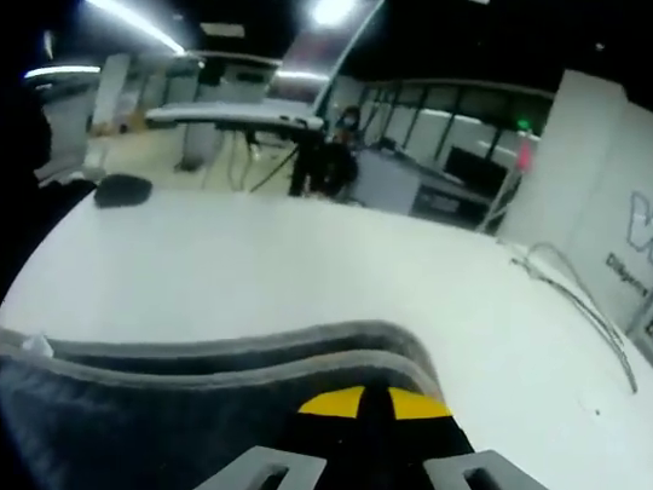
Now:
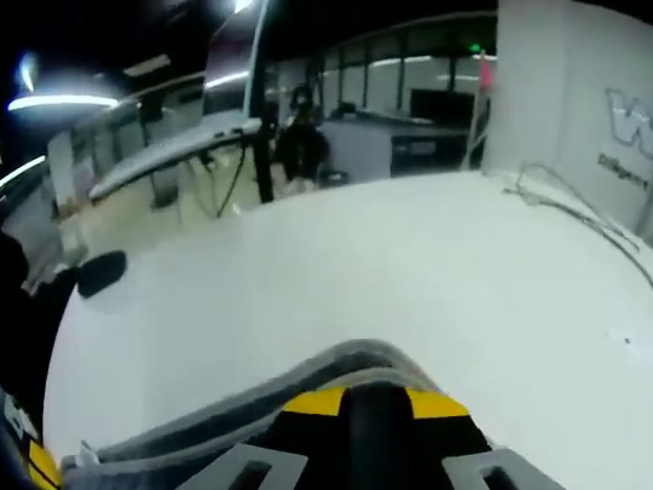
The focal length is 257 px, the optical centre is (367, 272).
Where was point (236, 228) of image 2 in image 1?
[261, 206]
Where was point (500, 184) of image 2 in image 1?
[509, 253]
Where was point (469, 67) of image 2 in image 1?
[512, 141]
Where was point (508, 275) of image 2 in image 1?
[498, 328]
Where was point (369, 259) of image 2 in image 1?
[378, 274]
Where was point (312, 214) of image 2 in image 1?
[335, 221]
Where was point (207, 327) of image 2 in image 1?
[210, 276]
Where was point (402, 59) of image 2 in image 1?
[452, 115]
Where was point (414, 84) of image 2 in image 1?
[456, 142]
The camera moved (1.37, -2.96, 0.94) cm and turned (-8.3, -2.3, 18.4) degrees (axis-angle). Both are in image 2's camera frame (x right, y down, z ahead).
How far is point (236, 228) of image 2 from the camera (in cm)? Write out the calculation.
In image 1: (261, 206)
Lens distortion: too large to triangulate
Depth by eye ≈ 31.4 cm
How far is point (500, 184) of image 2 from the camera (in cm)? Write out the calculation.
In image 1: (509, 253)
Lens distortion: too large to triangulate
Depth by eye ≈ 54.8 cm
